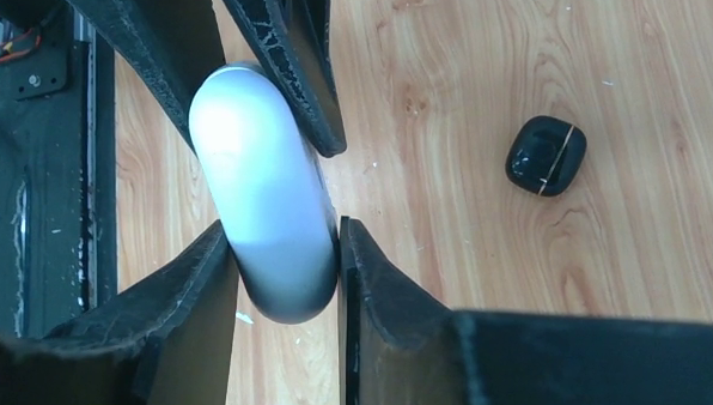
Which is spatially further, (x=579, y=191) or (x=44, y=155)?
(x=44, y=155)

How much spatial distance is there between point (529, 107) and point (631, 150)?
7.2 cm

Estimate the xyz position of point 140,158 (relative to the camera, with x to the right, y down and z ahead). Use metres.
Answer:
(-0.196, -0.039, 0.448)

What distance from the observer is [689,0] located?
376 millimetres

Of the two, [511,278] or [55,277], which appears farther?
[55,277]

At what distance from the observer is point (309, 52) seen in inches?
4.99

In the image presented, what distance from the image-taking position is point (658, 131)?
369mm

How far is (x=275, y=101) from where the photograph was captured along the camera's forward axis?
112 millimetres

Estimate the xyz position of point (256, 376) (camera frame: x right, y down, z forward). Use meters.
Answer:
(-0.078, 0.134, 0.400)

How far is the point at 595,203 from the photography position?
0.370 metres

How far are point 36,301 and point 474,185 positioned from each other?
15.64 inches

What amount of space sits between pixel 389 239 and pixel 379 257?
0.929 ft

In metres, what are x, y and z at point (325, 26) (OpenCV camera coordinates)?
(-0.008, -0.048, 0.139)

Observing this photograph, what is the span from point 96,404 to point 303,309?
0.236 ft

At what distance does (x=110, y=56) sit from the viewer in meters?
0.473

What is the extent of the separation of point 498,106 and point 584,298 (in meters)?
0.146

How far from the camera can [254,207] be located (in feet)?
0.367

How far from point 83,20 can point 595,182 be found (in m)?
0.485

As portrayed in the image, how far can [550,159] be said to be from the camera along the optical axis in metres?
0.357

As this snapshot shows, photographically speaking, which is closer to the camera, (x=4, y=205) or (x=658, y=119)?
(x=658, y=119)

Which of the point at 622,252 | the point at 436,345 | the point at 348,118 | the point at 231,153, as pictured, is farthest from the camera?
the point at 348,118

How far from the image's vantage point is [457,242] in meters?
0.384

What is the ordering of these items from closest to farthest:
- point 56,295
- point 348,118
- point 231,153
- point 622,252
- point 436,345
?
point 436,345, point 231,153, point 622,252, point 348,118, point 56,295
